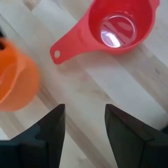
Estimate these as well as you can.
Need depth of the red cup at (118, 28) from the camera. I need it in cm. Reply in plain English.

Looks like 22.2 cm.

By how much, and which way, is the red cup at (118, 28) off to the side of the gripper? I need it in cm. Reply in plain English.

Roughly 5.9 cm to the right.

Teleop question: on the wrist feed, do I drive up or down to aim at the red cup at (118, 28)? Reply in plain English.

Looks like up.

